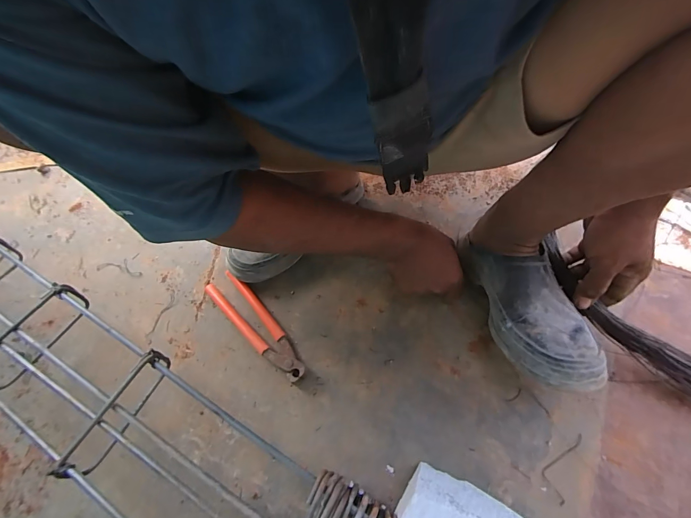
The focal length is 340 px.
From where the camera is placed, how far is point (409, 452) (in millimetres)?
432

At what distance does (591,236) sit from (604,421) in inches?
9.04

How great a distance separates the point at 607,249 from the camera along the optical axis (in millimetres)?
387

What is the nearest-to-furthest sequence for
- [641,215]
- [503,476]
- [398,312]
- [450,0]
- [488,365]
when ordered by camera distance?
1. [450,0]
2. [641,215]
3. [503,476]
4. [488,365]
5. [398,312]

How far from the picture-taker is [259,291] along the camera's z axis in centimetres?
56.1

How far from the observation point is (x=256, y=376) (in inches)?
19.93

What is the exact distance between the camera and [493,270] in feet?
1.428

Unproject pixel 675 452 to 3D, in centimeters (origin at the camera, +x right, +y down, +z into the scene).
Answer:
(38.8, 22.8, 40.4)

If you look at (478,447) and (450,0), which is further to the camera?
(478,447)

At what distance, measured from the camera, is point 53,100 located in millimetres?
202

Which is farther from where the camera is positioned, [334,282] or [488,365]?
[334,282]

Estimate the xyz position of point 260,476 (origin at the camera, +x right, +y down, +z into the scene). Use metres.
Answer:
(-0.109, 0.279, 0.441)

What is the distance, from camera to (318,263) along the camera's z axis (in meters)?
0.578

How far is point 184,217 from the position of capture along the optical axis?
0.980 ft

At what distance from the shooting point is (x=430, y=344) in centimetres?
49.3

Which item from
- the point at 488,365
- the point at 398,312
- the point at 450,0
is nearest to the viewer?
the point at 450,0

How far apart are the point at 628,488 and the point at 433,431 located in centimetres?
21.8

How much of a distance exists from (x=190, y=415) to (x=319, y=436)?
0.188 meters

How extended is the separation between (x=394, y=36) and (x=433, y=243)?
0.998ft

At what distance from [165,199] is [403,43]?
0.212m

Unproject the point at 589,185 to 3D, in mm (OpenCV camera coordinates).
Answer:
(214, -64, 301)

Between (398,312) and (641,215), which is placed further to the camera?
(398,312)

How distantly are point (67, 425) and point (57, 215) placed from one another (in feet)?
1.405
